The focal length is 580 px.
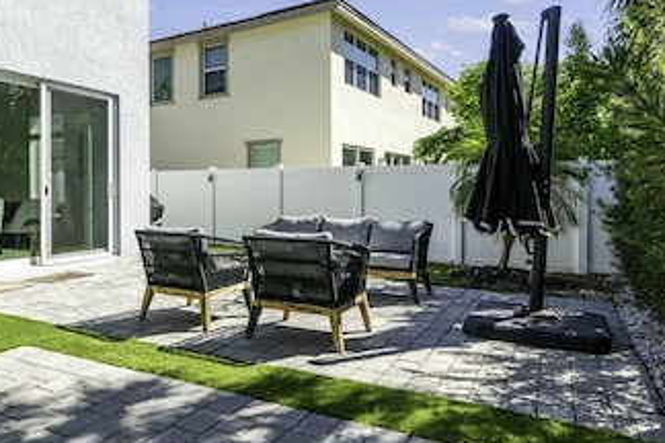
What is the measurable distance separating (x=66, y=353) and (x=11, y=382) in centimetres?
71

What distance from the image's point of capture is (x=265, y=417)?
11.9 feet

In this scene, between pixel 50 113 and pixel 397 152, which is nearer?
pixel 50 113

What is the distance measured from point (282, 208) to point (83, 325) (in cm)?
751

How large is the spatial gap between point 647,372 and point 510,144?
217 centimetres

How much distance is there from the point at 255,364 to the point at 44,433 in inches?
71.1

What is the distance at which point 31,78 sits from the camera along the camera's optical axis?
25.9ft

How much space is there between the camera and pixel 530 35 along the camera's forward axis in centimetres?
611

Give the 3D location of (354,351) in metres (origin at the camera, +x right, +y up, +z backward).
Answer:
(0.15, -1.12, -5.19)

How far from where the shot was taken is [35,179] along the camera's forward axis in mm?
7976

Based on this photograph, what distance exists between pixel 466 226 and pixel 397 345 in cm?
610

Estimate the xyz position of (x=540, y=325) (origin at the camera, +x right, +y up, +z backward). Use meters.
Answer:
(1.91, -0.95, -5.85)

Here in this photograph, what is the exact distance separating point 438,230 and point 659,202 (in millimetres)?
6479

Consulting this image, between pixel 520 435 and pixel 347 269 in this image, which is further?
pixel 347 269

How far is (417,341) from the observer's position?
5598mm

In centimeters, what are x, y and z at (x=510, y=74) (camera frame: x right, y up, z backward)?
(160, 137, -554)

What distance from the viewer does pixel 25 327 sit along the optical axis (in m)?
5.32

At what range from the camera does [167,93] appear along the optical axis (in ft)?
56.2

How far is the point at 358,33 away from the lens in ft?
54.4

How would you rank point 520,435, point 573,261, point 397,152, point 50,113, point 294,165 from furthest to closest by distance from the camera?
point 397,152
point 294,165
point 573,261
point 50,113
point 520,435

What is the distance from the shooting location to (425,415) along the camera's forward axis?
3.82 metres

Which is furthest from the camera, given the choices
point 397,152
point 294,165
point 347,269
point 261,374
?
point 397,152
